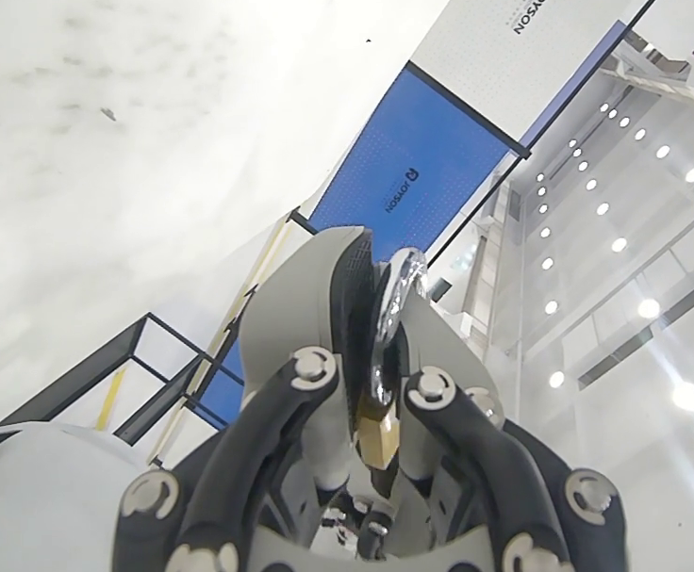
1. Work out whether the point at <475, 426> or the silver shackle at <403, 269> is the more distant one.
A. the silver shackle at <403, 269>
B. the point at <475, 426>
A.
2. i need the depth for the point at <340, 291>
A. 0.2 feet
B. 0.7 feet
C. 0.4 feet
C.
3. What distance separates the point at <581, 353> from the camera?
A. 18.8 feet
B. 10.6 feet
A.
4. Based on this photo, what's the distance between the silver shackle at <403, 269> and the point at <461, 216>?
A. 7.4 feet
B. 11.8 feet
B.
